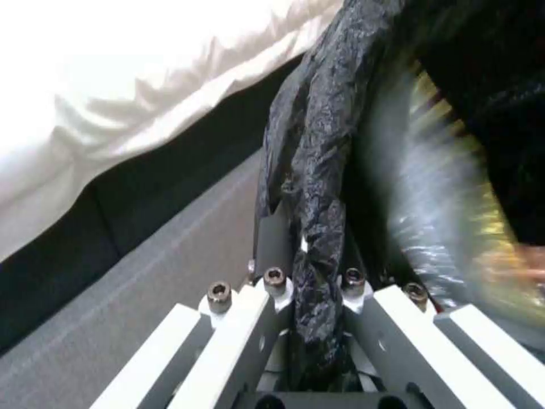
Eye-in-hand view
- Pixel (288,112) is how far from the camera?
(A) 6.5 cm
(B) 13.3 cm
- B
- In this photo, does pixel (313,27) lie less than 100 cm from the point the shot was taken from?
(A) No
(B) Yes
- B
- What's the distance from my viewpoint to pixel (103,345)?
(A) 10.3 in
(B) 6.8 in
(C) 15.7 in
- C
